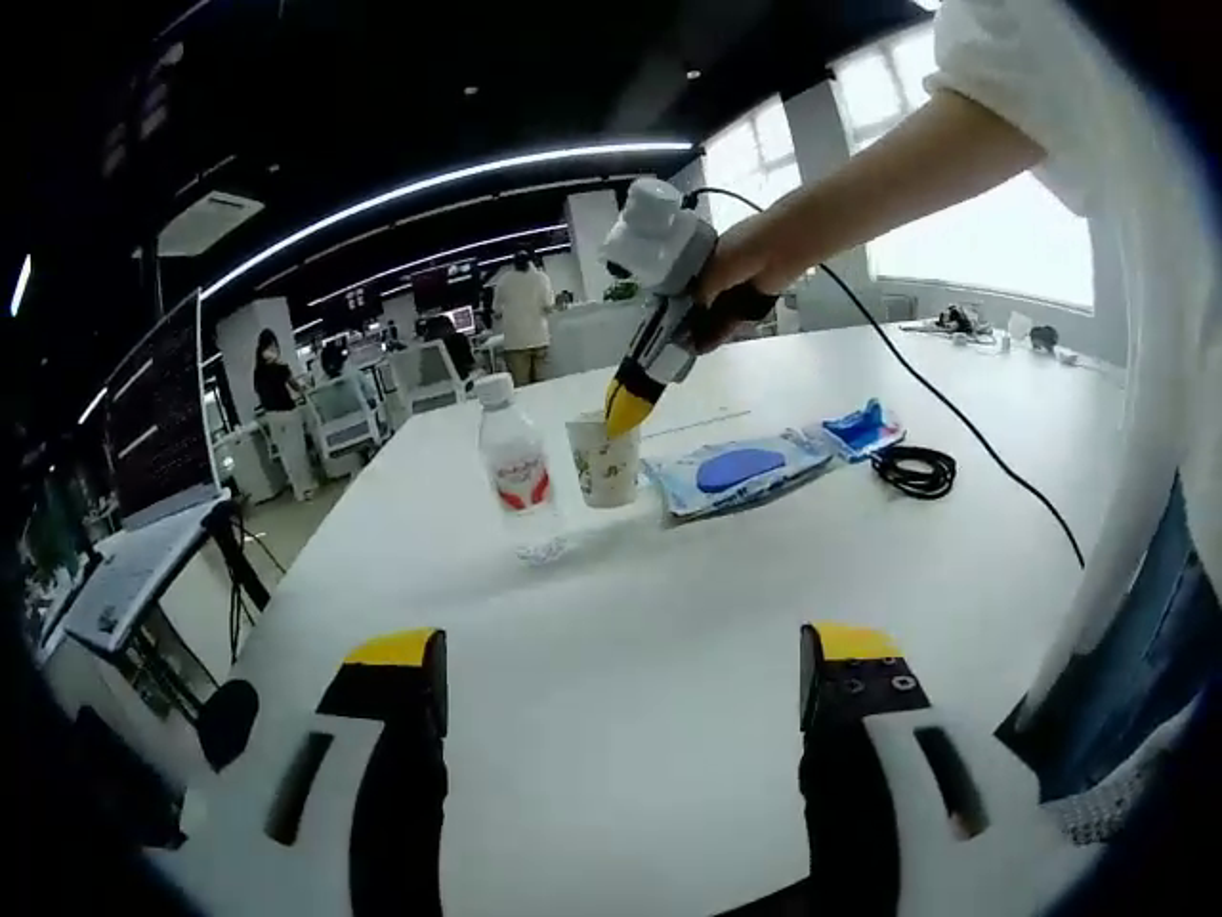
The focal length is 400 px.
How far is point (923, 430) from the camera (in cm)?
47.2
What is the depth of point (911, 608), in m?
0.226
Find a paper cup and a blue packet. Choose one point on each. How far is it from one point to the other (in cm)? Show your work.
Paper cup: at (608, 463), depth ≈ 35.1 cm
Blue packet: at (755, 465), depth ≈ 44.1 cm
Difference across the image ≈ 16.3 cm
Depth difference = 44.1 - 35.1 = 9.0 cm
Distance = √(difference across the image² + depth difference²) = √(16.3² + 9.0²) = 18.6 cm
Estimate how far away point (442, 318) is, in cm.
284.1
